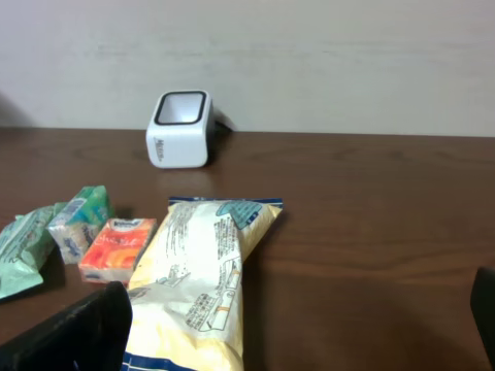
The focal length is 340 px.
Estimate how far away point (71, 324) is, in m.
0.070
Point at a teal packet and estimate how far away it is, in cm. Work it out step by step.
Position in the image: (76, 225)
Endpoints: (59, 247), (107, 195)
Span in pixels = √((107 - 59)² + (247 - 195)²) = 71 px
Real span ≈ 7.0 cm
Depth = focal length · real span / span in pixels = 340 · 7.0 / 71 = 33.5 cm
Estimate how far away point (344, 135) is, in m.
0.602
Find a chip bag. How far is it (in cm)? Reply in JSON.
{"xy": [185, 283], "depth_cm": 26.4}
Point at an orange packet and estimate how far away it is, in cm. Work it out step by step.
Position in the image: (123, 240)
Endpoints: (98, 282), (131, 220)
Span in pixels = √((131 - 98)² + (282 - 220)²) = 70 px
Real span ≈ 7.0 cm
Depth = focal length · real span / span in pixels = 340 · 7.0 / 70 = 34.0 cm
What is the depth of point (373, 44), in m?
0.528
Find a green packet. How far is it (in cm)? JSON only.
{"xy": [5, 274], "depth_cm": 29.1}
